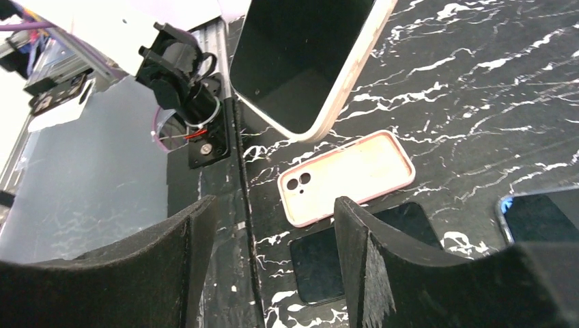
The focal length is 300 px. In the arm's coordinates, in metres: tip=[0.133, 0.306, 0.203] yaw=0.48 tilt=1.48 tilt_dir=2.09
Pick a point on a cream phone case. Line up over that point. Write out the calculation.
Cream phone case: pixel (375, 32)
Where the gripper would land: (346, 284)
Gap right in the image ≈ 0.063 m
Gap up in the image ≈ 0.038 m
Image right, in the arm's axes = (cos(yaw), sin(yaw)) = (cos(0.48), sin(0.48)) = (0.887, 0.462)
Image up, in the arm's axes = (-sin(yaw), cos(yaw)) = (-0.462, 0.887)
Move = gap right · image right + gap up · image up = 0.063 · (0.887, 0.462) + 0.038 · (-0.462, 0.887) = (0.038, 0.063) m
Target = tip + move = (0.133, 0.306) + (0.038, 0.063) = (0.171, 0.369) m
Distance to move = √(0.038² + 0.063²) = 0.074 m
Lined up already (within 0.02 m)? 0.074 ≥ 0.02, so no
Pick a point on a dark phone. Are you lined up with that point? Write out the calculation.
Dark phone: pixel (312, 249)
Where the gripper would land: (346, 284)
Gap right in the image ≈ -0.030 m
Gap up in the image ≈ 0.036 m
Image right, in the arm's axes = (cos(yaw), sin(yaw)) = (cos(0.48), sin(0.48)) = (0.887, 0.462)
Image up, in the arm's axes = (-sin(yaw), cos(yaw)) = (-0.462, 0.887)
Move = gap right · image right + gap up · image up = -0.030 · (0.887, 0.462) + 0.036 · (-0.462, 0.887) = (-0.043, 0.018) m
Target = tip + move = (0.133, 0.306) + (-0.043, 0.018) = (0.090, 0.324) m
Distance to move = √((-0.043)² + 0.018²) = 0.047 m
Lined up (within 0.02 m)? 0.047 ≥ 0.02, so no
